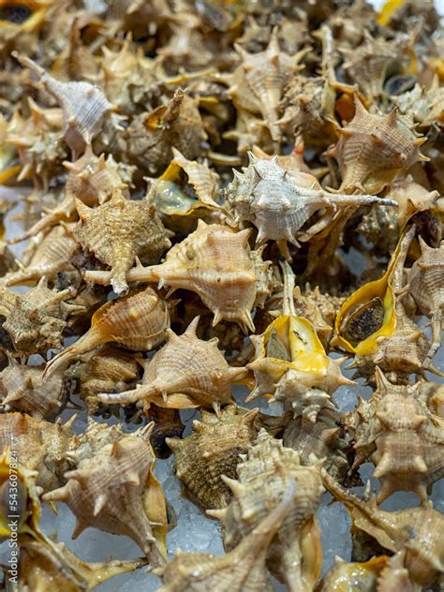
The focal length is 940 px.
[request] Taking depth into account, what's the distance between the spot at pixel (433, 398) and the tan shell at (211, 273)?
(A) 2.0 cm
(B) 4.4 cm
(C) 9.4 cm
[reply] (C) 9.4 cm
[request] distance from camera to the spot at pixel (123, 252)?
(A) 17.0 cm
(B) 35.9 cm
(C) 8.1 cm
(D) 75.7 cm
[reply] (B) 35.9 cm
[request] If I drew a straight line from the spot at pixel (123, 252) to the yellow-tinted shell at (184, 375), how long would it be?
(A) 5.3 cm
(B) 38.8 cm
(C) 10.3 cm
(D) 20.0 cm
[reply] (A) 5.3 cm
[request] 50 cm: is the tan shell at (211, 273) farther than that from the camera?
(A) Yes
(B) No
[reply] (B) No
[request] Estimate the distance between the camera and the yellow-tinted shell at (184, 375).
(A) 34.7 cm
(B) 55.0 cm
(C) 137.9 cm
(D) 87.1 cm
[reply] (A) 34.7 cm
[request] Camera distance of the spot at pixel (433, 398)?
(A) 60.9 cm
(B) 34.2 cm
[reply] (B) 34.2 cm
